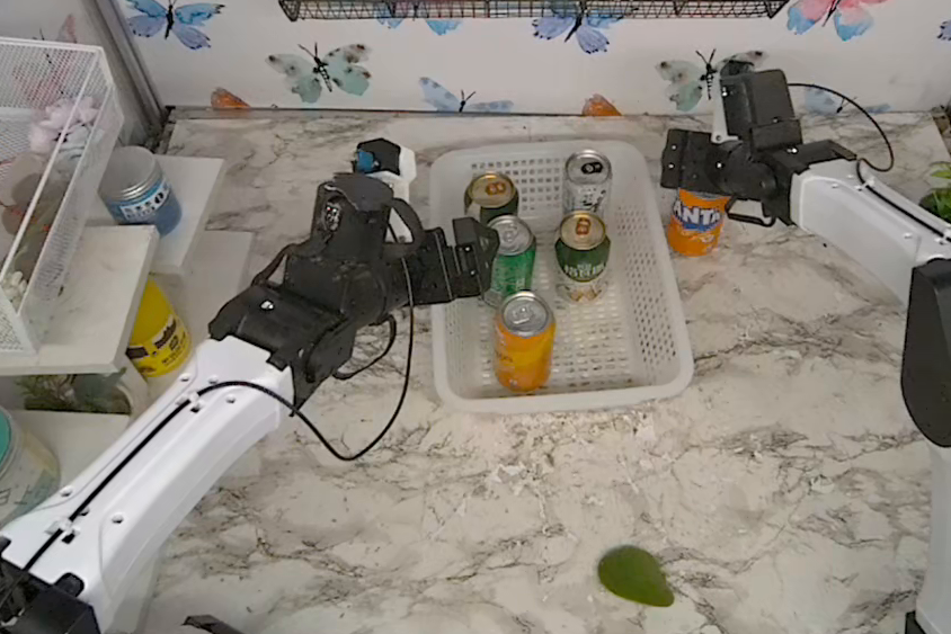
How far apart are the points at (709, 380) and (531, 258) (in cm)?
24.7
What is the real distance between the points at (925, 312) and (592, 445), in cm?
45.1
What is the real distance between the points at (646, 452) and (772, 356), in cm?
19.8
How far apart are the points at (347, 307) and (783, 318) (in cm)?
60.9
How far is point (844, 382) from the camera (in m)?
0.967
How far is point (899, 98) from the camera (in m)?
1.236
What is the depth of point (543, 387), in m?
0.961
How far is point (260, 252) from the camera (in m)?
1.084
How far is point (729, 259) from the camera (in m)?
1.074
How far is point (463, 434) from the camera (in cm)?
92.7
